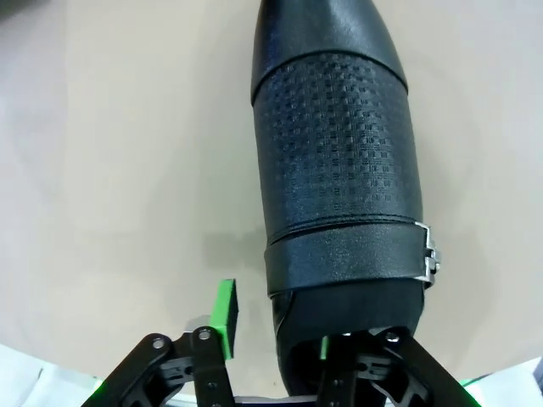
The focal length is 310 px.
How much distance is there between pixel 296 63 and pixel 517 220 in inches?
8.30

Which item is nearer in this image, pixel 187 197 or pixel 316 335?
pixel 316 335

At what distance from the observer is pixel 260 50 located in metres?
0.138

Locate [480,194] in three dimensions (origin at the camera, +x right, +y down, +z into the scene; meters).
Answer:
(0.151, -0.011, 0.187)

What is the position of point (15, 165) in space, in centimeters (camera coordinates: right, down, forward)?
(-22.0, -3.8, 19.9)

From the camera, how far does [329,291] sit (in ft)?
0.357

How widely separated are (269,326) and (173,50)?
0.688 ft

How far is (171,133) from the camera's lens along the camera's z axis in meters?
0.186

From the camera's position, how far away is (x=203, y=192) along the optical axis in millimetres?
198

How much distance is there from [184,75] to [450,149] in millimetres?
178

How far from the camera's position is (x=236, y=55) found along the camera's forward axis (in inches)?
6.61

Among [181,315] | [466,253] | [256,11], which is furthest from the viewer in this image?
[181,315]

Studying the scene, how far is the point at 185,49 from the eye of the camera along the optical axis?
16.8 cm

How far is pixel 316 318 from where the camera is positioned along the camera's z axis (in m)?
0.109

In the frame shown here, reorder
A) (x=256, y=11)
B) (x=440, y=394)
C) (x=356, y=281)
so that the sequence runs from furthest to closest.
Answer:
(x=256, y=11) → (x=356, y=281) → (x=440, y=394)

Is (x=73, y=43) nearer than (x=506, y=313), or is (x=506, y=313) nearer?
(x=73, y=43)

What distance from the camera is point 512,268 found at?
20.5 cm

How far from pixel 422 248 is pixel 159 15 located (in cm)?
19.7

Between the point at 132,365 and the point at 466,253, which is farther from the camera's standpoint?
the point at 466,253

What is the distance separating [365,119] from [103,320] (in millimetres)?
269

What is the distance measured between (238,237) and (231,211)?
0.019 metres

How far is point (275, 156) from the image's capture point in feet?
0.428

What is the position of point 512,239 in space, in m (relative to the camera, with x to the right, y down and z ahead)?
(0.197, 0.024, 0.197)
